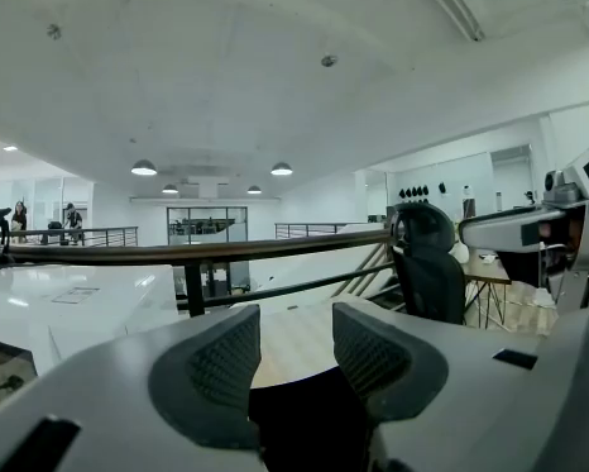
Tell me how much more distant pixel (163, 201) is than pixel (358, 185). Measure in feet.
5.0
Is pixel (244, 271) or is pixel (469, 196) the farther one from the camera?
pixel (244, 271)
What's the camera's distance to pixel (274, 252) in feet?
2.7
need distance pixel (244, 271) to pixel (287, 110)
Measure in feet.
18.9
